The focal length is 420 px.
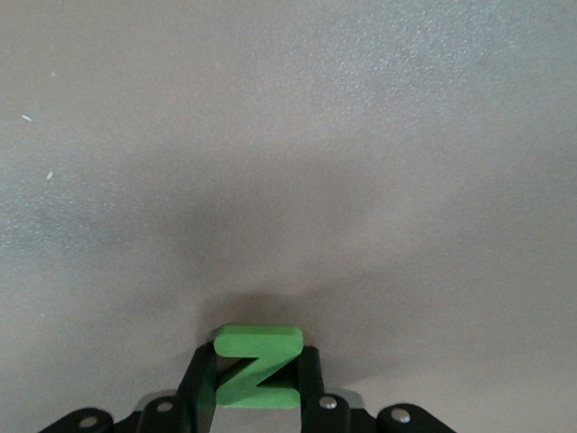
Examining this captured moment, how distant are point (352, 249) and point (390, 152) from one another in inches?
1.42

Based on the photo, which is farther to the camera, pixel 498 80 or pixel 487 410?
pixel 487 410

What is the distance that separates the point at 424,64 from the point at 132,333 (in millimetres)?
140

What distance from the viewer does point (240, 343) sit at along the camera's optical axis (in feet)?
0.484

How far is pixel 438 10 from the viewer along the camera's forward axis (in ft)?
0.439

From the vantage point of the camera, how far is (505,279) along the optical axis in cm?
15.1

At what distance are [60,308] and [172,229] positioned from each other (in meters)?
0.052

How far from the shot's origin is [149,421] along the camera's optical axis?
10.8 centimetres

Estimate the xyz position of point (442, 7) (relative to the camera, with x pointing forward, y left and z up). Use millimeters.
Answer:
(134, -50, 67)

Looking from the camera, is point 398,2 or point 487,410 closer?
point 398,2

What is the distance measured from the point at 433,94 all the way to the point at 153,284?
0.117 m

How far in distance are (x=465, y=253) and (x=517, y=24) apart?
0.255 ft

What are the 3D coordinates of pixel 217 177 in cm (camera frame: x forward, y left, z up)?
(14.3, 2.4, 1.3)

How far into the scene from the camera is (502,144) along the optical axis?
14.2cm

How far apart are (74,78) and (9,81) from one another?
0.022 metres

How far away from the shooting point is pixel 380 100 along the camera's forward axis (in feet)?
0.455

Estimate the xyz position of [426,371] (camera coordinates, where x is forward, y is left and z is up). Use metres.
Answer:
(0.158, -0.052, -0.059)

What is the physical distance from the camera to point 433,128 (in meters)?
0.141

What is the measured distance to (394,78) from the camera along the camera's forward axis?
138mm

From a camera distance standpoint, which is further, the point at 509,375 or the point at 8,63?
the point at 509,375

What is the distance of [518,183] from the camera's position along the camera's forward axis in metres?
0.145
